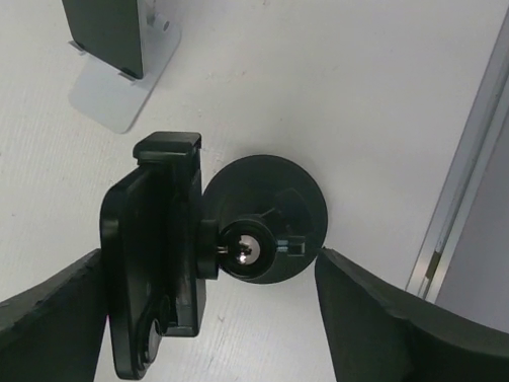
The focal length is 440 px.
Check whether the white stand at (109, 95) sits less than 17 cm away from the jaw tips.
(A) No
(B) Yes
Answer: (A)
Tell me the sideways distance I'd have to cover to line up with the round black disc.
(A) left by 3.7 cm
(B) right by 3.7 cm
Answer: (B)
Where along the depth axis is the round black disc, counting from the camera?
(A) 82.2 cm
(B) 37.5 cm
Answer: (B)
